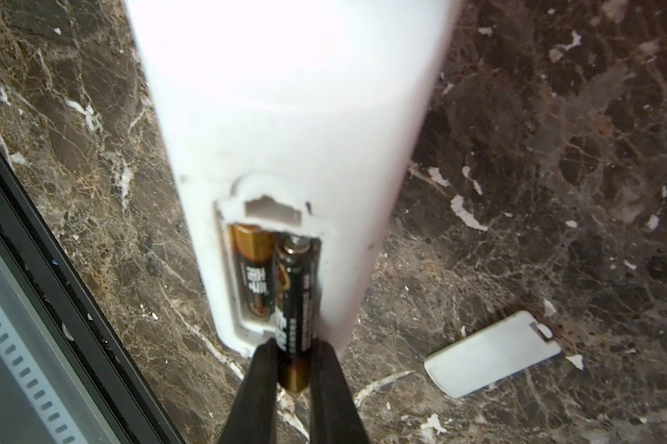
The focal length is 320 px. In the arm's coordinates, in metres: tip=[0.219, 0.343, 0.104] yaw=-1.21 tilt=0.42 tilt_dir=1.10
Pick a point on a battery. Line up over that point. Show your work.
Battery: at (295, 367)
Where the gripper would land: (286, 361)
Offset right in the image ≈ 0.004 m
Offset up in the image ≈ 0.004 m
Image right, in the arm's axes = (cos(yaw), sin(yaw)) = (cos(-1.21), sin(-1.21)) = (0.353, -0.936)
Image up, in the arm's axes = (-sin(yaw), cos(yaw)) = (0.936, 0.353)
Move = offset right · image right + offset up · image up = 0.004 · (0.353, -0.936) + 0.004 · (0.936, 0.353) = (0.005, -0.002) m
Target = tip + move = (0.219, 0.343) + (0.005, -0.002) = (0.224, 0.341) m
Distance to move = √(0.005² + (-0.002)²) = 0.005 m
Already lined up (within 0.02 m)? 0.005 < 0.02, so yes
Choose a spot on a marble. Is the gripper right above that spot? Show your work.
Marble: at (572, 208)
Where the gripper would land: (286, 361)
Offset right in the image ≈ 0.108 m
Offset up in the image ≈ 0.029 m
Image right, in the arm's axes = (cos(yaw), sin(yaw)) = (cos(-1.21), sin(-1.21)) = (0.353, -0.936)
Image up, in the arm's axes = (-sin(yaw), cos(yaw)) = (0.936, 0.353)
Move = offset right · image right + offset up · image up = 0.108 · (0.353, -0.936) + 0.029 · (0.936, 0.353) = (0.065, -0.091) m
Target = tip + move = (0.219, 0.343) + (0.065, -0.091) = (0.284, 0.252) m
Distance to move = √(0.065² + (-0.091)²) = 0.112 m
Lined up (within 0.02 m)? 0.112 ≥ 0.02, so no
